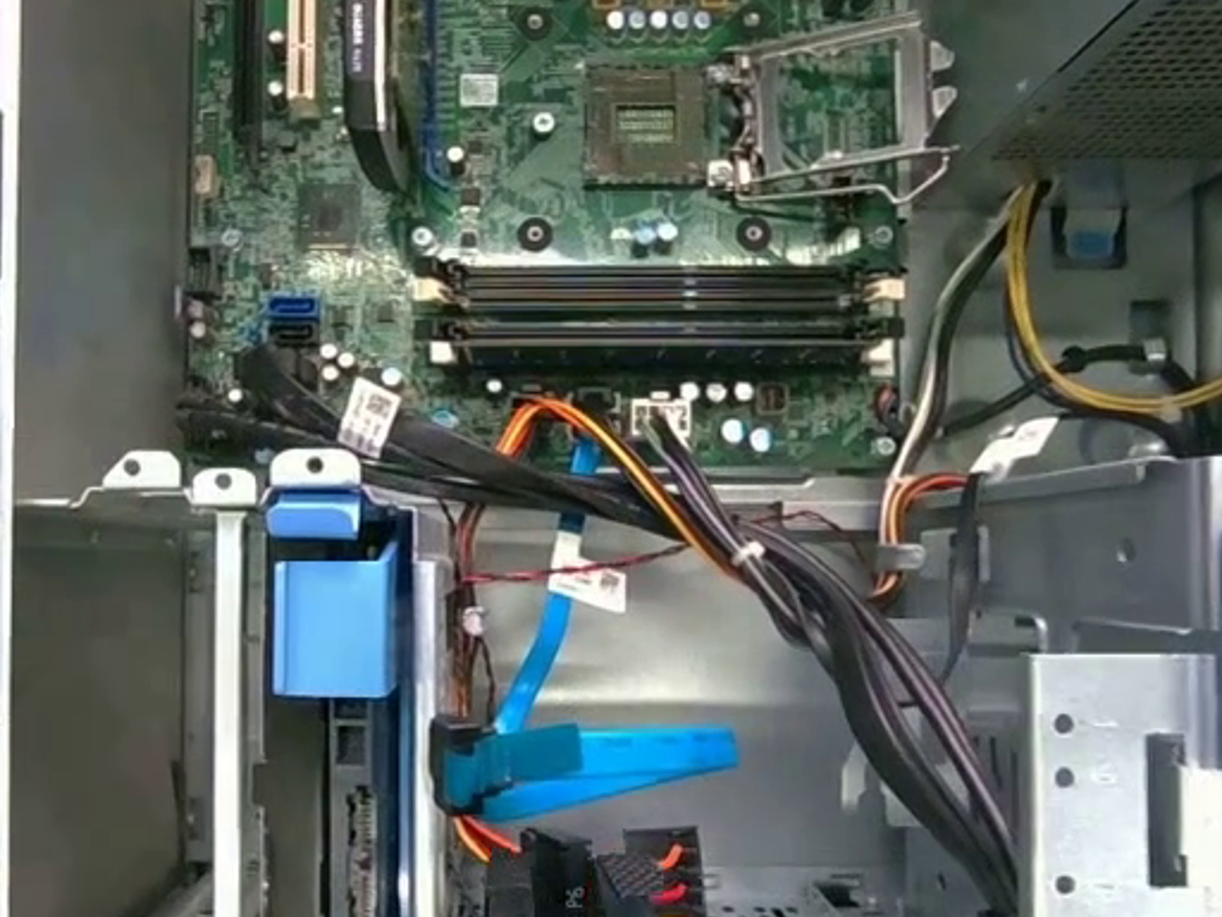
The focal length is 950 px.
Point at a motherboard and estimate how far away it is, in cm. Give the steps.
Position in the image: (497, 177)
Edge pixels: (193, 184), (898, 216)
Size in the image = √((898 − 193)² + (216 − 184)²) = 706 px
True size ≈ 24.1 cm
Distance from the camera = focal length × true size ÷ size in the image = 950 × 24.1 ÷ 706 = 32.4 cm
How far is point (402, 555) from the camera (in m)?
0.195
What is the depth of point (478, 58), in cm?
32.7
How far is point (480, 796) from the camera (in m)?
0.145
